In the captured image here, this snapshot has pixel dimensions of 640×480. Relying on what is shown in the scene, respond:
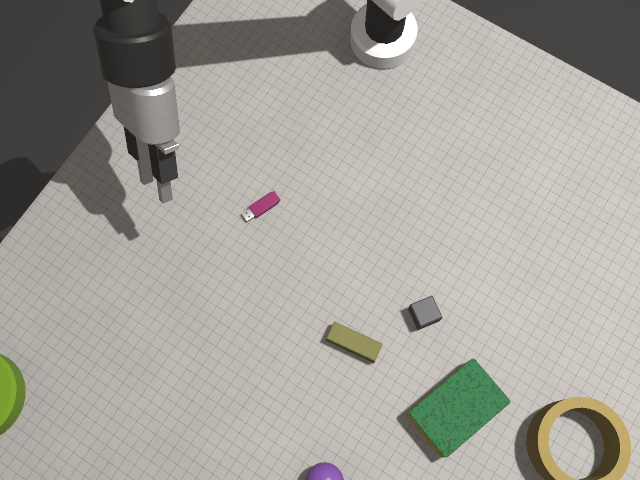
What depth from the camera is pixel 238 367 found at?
872mm

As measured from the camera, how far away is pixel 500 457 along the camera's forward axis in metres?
0.84

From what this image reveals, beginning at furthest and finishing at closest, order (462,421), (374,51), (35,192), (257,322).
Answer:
(35,192), (374,51), (257,322), (462,421)

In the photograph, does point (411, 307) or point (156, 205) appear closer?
point (411, 307)

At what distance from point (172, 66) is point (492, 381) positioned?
0.48m

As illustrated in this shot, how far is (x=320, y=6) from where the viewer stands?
1006mm

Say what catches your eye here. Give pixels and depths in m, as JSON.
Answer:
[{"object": "block", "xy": [354, 342], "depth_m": 0.859}]

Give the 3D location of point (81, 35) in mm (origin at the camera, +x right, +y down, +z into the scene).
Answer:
(-593, -508, 1858)

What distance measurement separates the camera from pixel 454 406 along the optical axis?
82.6 centimetres

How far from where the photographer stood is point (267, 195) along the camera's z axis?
0.92m

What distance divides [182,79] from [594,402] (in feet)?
2.09

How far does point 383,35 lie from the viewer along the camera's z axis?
3.057 ft

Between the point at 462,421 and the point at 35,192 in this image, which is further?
the point at 35,192

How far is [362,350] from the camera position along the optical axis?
2.810ft

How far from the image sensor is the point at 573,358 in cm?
87.2

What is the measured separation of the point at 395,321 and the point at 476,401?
131 mm

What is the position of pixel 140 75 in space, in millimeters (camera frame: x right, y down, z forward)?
(-164, -150, 682)

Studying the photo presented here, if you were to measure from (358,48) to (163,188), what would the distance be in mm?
336
